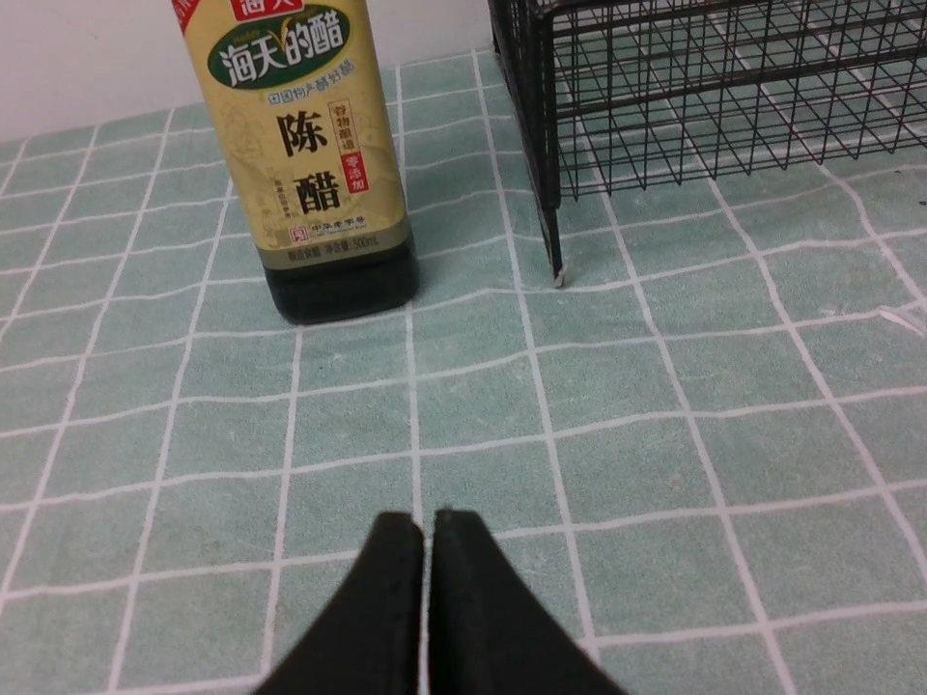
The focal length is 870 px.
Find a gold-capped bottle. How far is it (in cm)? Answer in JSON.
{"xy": [312, 164], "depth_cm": 35.3}
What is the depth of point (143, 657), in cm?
30.0
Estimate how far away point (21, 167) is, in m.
0.589
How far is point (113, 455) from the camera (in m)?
0.376
